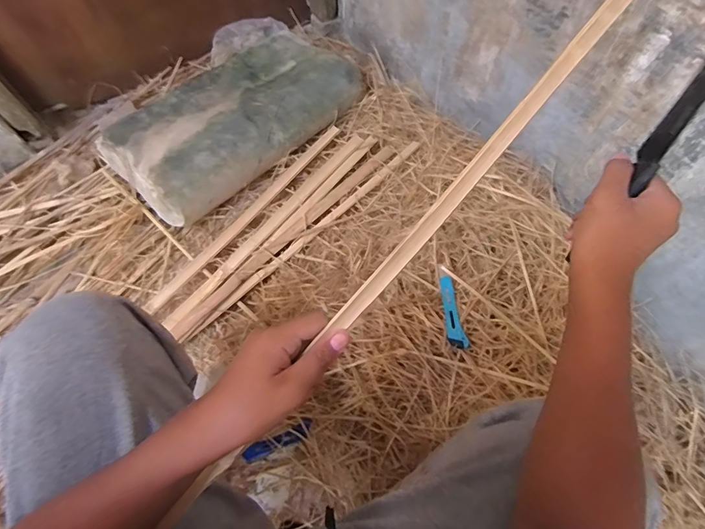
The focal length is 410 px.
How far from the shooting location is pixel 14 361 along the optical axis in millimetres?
384

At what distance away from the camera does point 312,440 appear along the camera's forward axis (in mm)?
747

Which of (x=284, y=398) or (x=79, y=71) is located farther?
(x=79, y=71)

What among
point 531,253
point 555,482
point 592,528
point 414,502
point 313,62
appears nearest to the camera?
point 592,528

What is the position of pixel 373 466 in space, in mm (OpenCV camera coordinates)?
(37, 362, 729)

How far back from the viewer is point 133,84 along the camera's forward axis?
3.754ft

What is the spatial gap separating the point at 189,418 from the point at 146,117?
87.1 centimetres

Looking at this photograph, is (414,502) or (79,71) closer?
(414,502)

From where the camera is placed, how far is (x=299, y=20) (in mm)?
1245

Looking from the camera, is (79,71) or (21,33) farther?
(79,71)

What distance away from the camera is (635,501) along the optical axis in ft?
0.912

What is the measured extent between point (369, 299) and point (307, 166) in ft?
2.320

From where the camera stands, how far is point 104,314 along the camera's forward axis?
16.28 inches

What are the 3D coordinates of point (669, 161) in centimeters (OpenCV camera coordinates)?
(45.4, -14.8, 58.2)

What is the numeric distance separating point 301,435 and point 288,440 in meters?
0.025

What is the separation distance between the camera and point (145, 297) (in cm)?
88.9

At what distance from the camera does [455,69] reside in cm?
89.0

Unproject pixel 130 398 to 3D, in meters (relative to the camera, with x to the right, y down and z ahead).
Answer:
(-0.221, 0.133, 0.403)

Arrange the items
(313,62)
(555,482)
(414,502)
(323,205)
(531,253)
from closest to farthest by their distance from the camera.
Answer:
1. (555,482)
2. (414,502)
3. (531,253)
4. (323,205)
5. (313,62)

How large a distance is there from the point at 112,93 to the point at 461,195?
1.181m

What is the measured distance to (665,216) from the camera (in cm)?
34.9

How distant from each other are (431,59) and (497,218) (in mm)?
423

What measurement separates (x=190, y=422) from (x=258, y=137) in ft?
2.434
